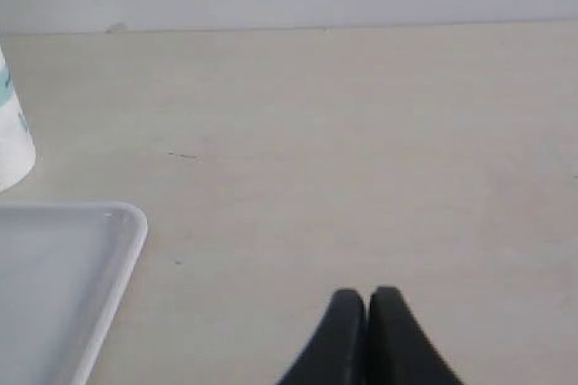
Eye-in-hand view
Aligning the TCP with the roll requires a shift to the left.
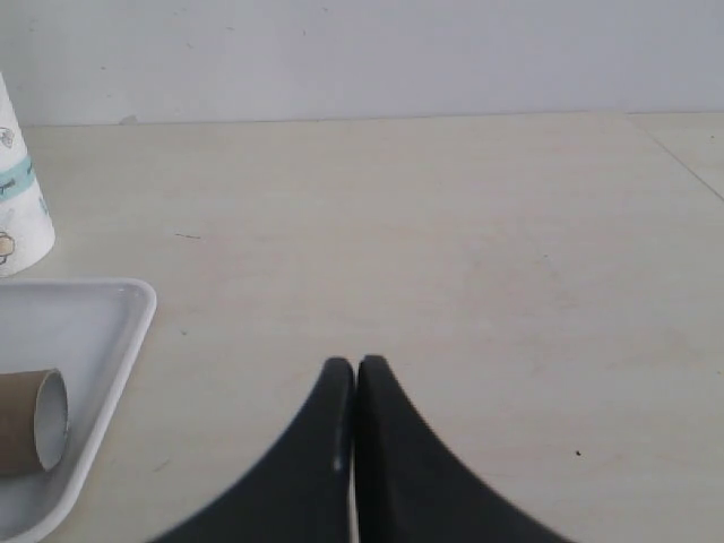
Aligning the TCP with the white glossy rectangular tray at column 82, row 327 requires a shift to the left.
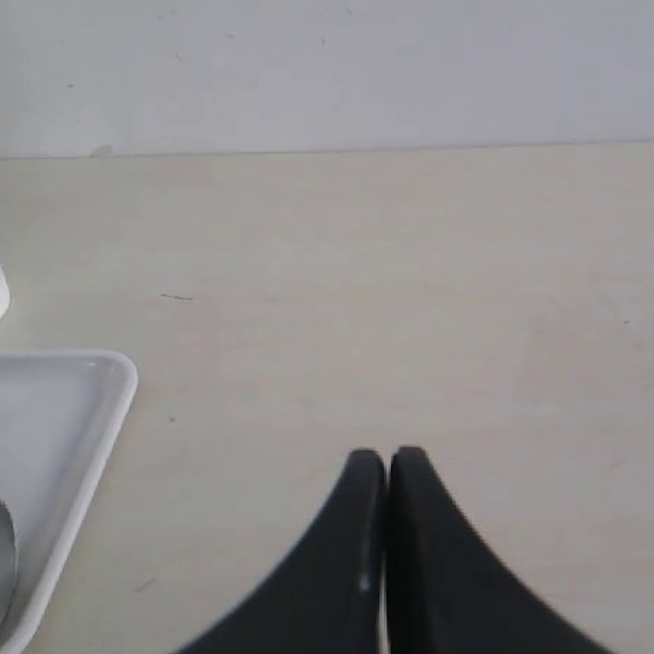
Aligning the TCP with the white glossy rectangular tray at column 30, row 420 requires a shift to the left.
